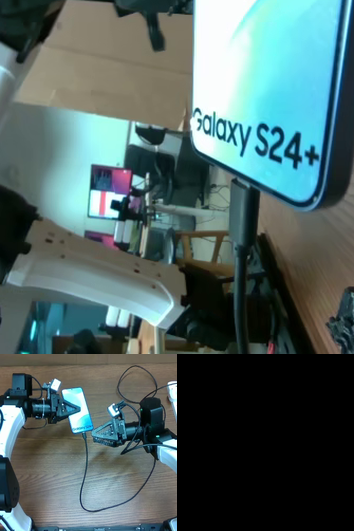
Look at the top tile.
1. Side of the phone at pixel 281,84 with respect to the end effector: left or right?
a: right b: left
a
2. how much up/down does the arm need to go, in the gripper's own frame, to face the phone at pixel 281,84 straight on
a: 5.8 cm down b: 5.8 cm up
b
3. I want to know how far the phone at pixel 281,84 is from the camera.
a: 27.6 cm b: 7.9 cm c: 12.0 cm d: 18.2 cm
b
